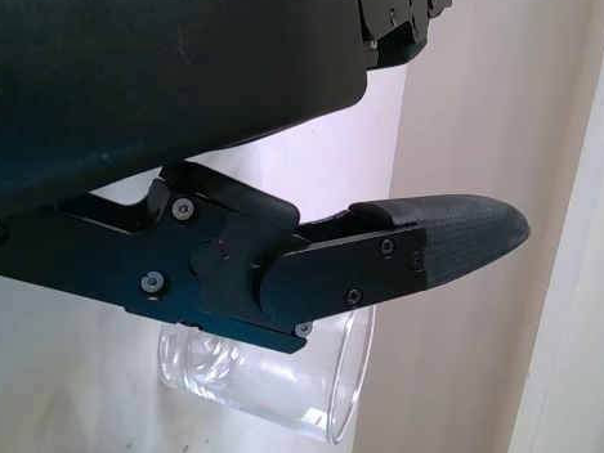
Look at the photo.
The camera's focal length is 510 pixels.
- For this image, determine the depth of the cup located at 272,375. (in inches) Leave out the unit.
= 7.1
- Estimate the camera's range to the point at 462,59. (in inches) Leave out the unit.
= 20.9
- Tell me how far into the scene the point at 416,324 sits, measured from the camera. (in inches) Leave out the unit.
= 24.5
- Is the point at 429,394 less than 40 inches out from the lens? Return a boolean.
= True
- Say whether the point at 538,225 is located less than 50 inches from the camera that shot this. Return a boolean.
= True
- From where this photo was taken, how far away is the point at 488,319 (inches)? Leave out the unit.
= 23.3
